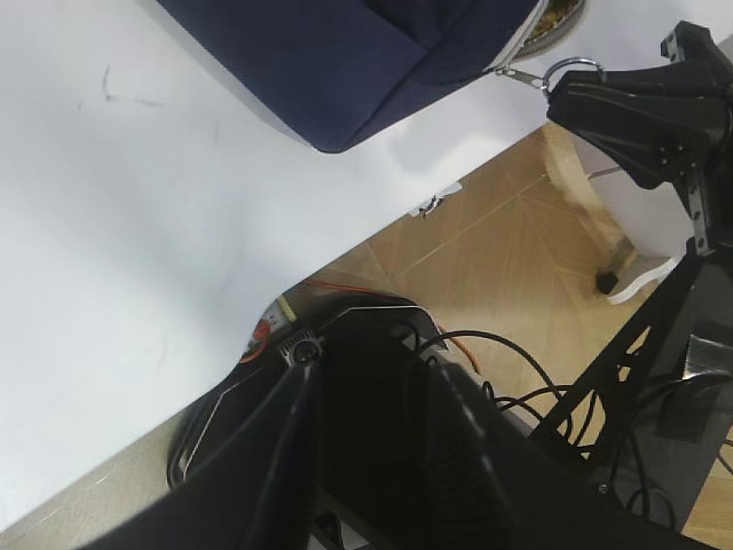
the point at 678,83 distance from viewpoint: 271 millimetres
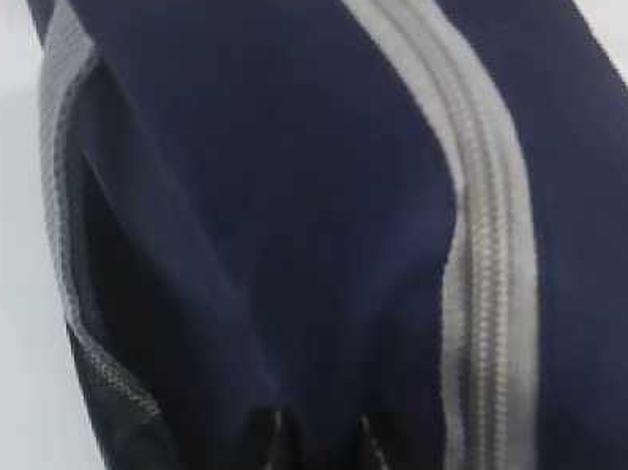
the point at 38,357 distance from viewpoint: 363 millimetres
